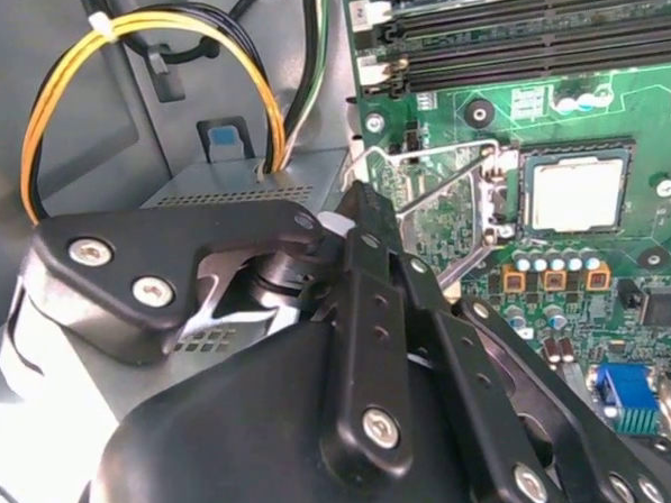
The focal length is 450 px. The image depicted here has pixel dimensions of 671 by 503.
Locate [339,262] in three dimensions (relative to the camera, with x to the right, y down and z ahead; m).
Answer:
(0.001, 0.003, 0.115)

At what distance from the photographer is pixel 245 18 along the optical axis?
0.189 metres

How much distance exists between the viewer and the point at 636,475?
0.088 meters

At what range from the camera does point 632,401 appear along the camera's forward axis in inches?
8.67

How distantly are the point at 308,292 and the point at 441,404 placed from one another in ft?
0.146

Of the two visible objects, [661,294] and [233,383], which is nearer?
[233,383]

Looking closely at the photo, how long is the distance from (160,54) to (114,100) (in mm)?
30

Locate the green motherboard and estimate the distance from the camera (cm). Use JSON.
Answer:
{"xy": [635, 99], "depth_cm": 16.8}

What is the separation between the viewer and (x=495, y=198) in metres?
0.198

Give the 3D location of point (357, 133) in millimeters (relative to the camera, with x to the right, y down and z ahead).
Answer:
(10, -55, 205)

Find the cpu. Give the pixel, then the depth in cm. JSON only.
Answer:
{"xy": [578, 193], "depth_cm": 18.5}

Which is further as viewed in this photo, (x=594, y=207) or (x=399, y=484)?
(x=594, y=207)

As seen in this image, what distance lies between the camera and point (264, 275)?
11.3 centimetres

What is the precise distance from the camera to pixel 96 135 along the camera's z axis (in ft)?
0.609

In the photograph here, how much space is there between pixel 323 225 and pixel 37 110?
0.314ft

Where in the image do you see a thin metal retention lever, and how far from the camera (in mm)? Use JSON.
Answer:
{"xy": [443, 149], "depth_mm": 192}

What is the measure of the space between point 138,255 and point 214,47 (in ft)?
0.497

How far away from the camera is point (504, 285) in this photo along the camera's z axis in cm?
21.6

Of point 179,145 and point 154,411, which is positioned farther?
point 179,145

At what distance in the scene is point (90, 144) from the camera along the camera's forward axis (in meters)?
0.182
